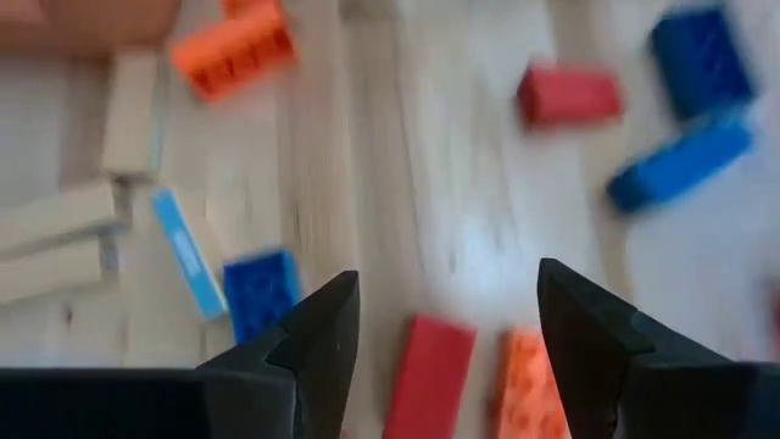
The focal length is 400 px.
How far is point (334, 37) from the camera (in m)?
0.249
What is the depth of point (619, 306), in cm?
8.3
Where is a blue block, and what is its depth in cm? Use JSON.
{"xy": [261, 276], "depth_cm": 19.7}
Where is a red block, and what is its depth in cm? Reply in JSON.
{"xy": [436, 355], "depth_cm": 18.0}
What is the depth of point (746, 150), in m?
0.192
